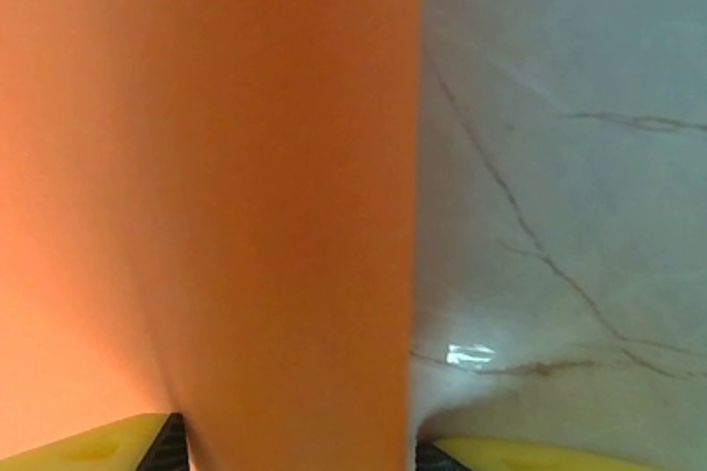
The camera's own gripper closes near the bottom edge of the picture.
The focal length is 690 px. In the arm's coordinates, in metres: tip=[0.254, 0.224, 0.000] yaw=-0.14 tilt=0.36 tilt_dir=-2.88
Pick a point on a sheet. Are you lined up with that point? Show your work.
Sheet: at (106, 81)
Spot straight below the gripper: (319, 449)
Error right in the image: about -0.020 m
Error up in the image: about 0.053 m
Image right, in the arm's axes = (cos(yaw), sin(yaw)) = (cos(-0.14), sin(-0.14)) = (0.990, -0.140)
Image up, in the arm's axes = (-sin(yaw), cos(yaw)) = (0.140, 0.990)
Move = error right * image right + error up * image up = -0.020 * (0.990, -0.140) + 0.053 * (0.140, 0.990) = (-0.012, 0.055) m
New position = tip + move = (0.254, 0.224) + (-0.012, 0.055) = (0.242, 0.279) m
Length of the move = sqrt((-0.012)^2 + 0.055^2) = 0.056 m
Lined up (within 0.02 m)? 0.056 >= 0.02, so no
